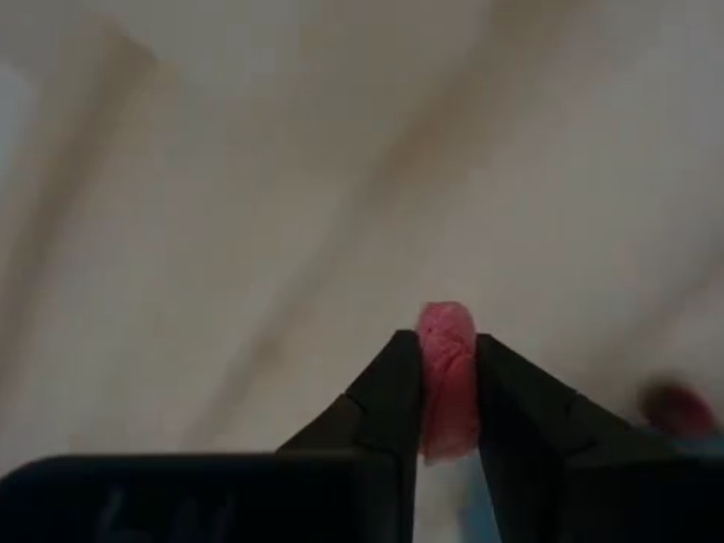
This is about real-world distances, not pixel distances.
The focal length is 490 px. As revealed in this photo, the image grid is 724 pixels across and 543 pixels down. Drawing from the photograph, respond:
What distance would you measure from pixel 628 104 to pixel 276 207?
11.8 centimetres

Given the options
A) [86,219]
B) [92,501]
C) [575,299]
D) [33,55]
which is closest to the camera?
[92,501]

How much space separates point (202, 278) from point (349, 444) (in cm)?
12.5

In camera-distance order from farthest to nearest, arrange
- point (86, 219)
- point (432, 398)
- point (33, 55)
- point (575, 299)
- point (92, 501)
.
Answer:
point (575, 299)
point (86, 219)
point (33, 55)
point (432, 398)
point (92, 501)

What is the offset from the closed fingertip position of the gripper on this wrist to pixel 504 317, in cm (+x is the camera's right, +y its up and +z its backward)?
(3.7, 0.2, -7.7)

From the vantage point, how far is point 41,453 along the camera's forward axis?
8.06 inches

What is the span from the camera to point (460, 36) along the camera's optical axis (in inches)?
5.51

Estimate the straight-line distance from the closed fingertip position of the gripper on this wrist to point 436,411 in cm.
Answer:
2.0

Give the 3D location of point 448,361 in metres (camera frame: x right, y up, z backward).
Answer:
(0.017, -0.017, -0.091)

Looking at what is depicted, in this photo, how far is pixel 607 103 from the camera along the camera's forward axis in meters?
0.15

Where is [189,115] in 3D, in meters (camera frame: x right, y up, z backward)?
(-0.050, 0.046, -0.147)

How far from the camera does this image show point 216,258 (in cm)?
16.9

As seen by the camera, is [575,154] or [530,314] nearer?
[575,154]

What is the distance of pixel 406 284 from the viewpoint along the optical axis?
176mm

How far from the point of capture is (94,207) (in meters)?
0.16

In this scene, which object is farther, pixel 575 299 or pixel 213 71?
pixel 575 299

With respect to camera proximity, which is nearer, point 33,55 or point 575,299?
point 33,55

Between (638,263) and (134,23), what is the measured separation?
0.597 ft

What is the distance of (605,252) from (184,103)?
5.91 inches

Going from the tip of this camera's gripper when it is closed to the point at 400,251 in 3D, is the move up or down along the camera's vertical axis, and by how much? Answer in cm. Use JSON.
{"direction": "up", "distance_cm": 2.7}

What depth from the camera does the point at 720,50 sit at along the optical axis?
143 millimetres

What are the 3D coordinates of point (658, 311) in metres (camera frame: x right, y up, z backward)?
(0.119, -0.016, -0.187)

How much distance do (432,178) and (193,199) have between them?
7.7 cm

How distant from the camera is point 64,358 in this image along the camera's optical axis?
18.4cm

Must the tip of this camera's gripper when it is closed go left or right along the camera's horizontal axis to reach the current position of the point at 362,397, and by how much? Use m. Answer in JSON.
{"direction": "left", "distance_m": 0.018}

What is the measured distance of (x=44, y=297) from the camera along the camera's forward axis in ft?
0.57

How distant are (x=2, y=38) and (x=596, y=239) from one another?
0.19 metres
